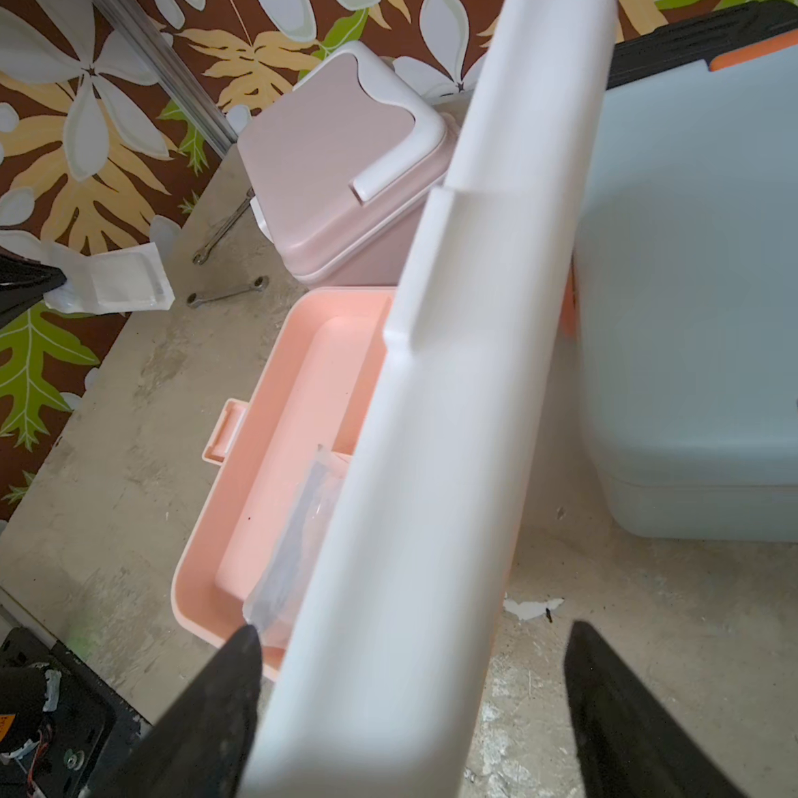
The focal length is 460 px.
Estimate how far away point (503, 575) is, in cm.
7.1
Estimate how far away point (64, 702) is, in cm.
42.8
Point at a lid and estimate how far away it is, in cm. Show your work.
Location: (337, 151)
Endpoints: (262, 219), (414, 92)
Size in the image = sqrt((414 - 262)^2 + (219 - 92)^2) = 198 px
Physical size ≈ 14.9 cm
Distance from the camera = focal length * physical size / size in the image = 460 * 14.9 / 198 = 34.6 cm
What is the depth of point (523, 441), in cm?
7.6
